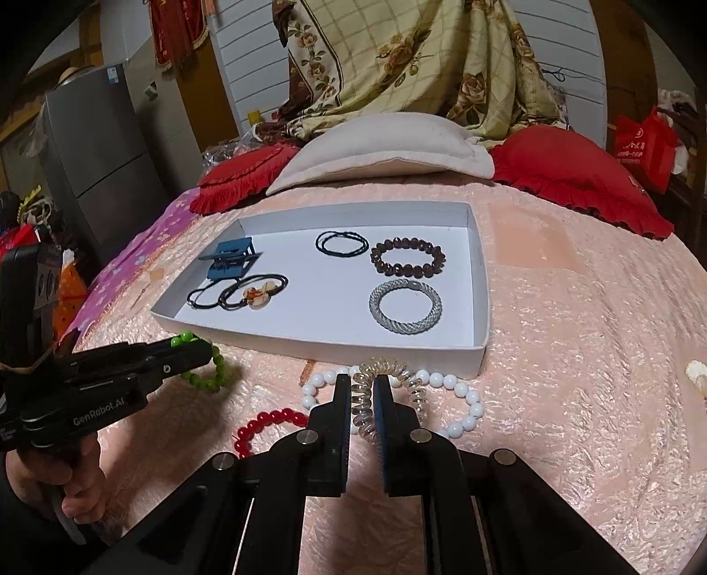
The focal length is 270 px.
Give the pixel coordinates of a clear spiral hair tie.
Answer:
[362, 396]

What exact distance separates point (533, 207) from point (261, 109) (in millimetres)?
1307

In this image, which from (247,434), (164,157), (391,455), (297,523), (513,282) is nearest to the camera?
(297,523)

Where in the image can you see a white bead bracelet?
(460, 412)

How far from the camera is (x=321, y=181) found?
0.480 metres

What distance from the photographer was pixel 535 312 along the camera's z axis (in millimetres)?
189

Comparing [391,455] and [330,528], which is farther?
[330,528]

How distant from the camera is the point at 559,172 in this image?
0.308 m

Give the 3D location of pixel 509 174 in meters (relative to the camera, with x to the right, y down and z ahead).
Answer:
(0.267, -0.243, 0.374)

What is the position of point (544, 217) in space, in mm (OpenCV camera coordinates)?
(252, -130, 284)

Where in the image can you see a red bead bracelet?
(265, 420)

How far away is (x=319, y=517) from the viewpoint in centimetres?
12.1

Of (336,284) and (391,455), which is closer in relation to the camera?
(391,455)

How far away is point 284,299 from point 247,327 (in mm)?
45

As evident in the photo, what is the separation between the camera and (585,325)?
16.5 centimetres

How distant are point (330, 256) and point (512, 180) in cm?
34.4

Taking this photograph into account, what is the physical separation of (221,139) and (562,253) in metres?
1.600

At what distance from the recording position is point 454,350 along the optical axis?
0.487ft

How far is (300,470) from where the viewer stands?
0.064 metres

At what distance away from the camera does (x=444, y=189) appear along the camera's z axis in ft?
1.261
